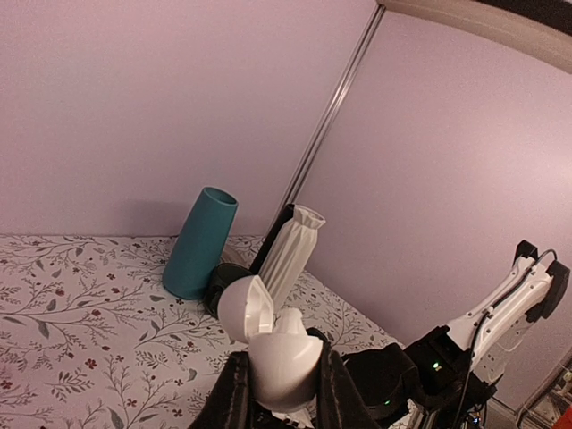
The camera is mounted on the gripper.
Compare pixel (379, 16) with pixel (450, 190): which one is closer to the camera?
A) pixel (450, 190)
B) pixel (379, 16)
A
Compare pixel (267, 72) with pixel (100, 279): which one is closer to the camera?
A) pixel (267, 72)
B) pixel (100, 279)
B
I'd like the distance from the camera to pixel (281, 284).
A) 1558 mm
B) 2464 mm
C) 985 mm
D) 623 mm
D
What's the depth to pixel (174, 277)?
A) 544 mm
B) 860 mm
A
